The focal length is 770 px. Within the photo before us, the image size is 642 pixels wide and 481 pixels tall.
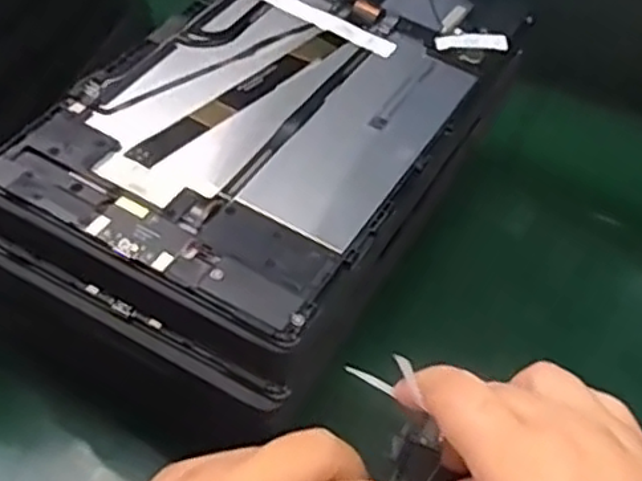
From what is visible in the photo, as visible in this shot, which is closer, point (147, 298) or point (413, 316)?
point (147, 298)

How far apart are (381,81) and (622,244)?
0.204 m

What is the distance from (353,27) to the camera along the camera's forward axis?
39.3 cm

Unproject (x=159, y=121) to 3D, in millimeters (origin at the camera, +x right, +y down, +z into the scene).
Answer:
(-69, -52, 350)

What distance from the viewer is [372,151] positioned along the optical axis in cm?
34.0

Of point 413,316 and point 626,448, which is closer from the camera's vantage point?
point 626,448

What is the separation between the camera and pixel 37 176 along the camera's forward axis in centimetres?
32.4

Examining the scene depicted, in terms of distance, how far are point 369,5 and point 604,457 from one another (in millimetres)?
262

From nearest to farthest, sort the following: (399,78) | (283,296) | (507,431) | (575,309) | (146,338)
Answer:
1. (507,431)
2. (283,296)
3. (146,338)
4. (399,78)
5. (575,309)

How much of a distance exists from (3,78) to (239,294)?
0.236 metres

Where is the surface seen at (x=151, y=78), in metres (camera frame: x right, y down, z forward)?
(-0.076, -0.074, 0.366)

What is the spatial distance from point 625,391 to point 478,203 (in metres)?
0.151

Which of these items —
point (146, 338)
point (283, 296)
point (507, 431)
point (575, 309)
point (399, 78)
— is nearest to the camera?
point (507, 431)

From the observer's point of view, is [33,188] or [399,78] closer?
[33,188]

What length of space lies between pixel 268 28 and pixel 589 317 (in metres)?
0.233

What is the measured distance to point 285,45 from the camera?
15.09 inches

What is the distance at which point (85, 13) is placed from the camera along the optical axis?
0.512 m

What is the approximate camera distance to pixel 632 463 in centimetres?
23.5

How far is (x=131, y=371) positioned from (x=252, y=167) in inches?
5.45

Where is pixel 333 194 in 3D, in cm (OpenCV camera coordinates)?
(0.6, -1.9, 32.3)

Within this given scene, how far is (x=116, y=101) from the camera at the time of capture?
0.357m

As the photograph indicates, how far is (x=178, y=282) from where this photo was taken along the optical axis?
298mm

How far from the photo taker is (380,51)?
1.265ft
